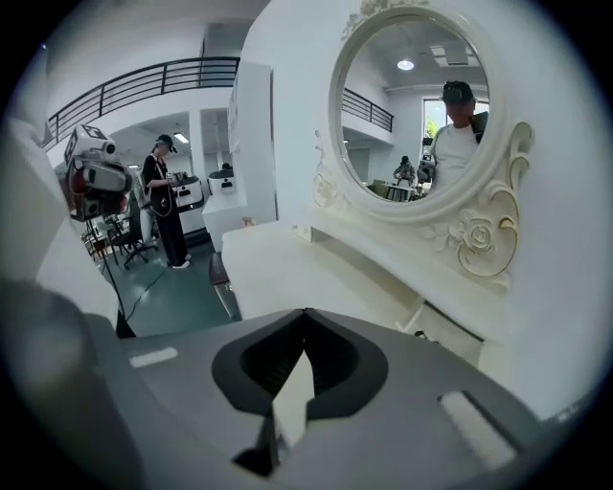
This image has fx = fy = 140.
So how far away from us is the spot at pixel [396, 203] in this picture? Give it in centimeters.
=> 34.3 cm
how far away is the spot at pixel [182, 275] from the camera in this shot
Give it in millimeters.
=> 1457 mm
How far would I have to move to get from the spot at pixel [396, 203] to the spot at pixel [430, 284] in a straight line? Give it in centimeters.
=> 22.1 cm
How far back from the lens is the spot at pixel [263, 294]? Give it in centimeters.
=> 33.8 cm
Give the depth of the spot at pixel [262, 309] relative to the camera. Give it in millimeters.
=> 298 mm
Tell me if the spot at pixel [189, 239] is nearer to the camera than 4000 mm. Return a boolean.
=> true
